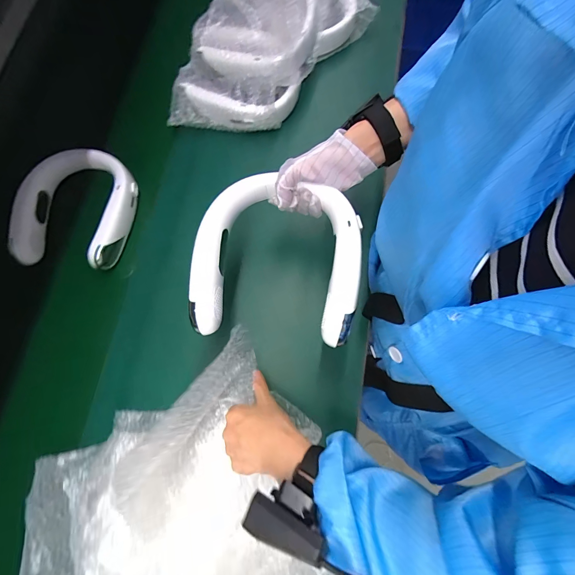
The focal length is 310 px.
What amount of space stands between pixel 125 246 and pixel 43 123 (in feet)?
1.750

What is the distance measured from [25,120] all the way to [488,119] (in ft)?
3.122

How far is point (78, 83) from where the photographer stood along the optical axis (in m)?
0.726

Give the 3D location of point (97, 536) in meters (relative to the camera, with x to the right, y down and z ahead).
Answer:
(-0.228, 0.299, 0.371)

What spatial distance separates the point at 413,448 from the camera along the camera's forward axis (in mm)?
414

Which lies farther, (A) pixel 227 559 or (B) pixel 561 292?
(A) pixel 227 559

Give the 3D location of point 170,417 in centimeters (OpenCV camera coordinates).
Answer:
(-12.6, 13.9, 33.1)

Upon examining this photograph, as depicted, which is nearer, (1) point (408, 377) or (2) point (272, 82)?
(1) point (408, 377)

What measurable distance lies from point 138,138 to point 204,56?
41.6 centimetres

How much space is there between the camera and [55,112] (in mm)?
755

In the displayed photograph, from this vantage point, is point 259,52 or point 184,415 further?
point 259,52

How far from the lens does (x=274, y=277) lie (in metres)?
0.538

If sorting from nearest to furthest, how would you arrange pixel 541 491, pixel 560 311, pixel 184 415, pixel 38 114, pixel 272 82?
pixel 560 311 → pixel 541 491 → pixel 184 415 → pixel 272 82 → pixel 38 114

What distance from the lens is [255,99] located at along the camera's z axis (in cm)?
52.5

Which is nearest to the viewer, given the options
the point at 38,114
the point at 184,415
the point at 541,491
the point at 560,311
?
the point at 560,311

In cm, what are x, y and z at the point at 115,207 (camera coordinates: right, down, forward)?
(-27.1, -12.6, 48.5)

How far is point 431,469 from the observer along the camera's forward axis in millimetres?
410

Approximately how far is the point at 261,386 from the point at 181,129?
0.465m

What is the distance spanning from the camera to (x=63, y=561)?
0.400 m

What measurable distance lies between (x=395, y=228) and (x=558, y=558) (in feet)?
0.767

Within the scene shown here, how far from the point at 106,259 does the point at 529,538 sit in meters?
0.561

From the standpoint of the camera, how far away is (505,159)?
0.186 m

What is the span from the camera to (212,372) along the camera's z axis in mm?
374
